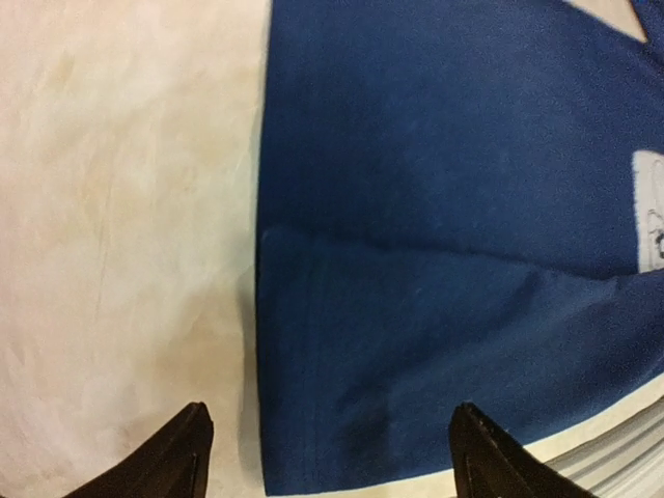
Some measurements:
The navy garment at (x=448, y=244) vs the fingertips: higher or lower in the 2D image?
higher

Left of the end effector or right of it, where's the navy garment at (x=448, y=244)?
right

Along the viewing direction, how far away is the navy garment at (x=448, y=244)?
15.9 centimetres

